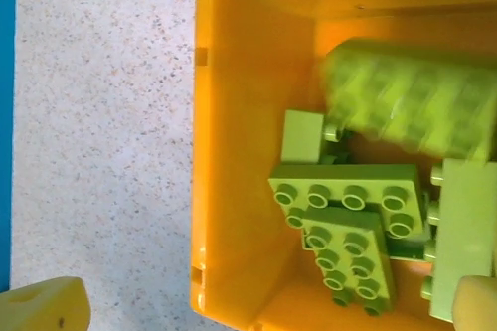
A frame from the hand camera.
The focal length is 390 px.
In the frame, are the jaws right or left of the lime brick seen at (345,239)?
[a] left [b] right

a

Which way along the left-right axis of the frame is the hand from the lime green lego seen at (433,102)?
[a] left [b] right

a

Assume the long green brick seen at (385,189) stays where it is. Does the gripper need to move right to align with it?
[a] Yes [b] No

a

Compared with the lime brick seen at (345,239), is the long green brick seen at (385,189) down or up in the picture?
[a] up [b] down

a

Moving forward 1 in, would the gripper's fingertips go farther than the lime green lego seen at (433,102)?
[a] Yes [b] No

b

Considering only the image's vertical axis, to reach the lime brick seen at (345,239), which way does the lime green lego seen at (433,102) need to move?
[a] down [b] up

a

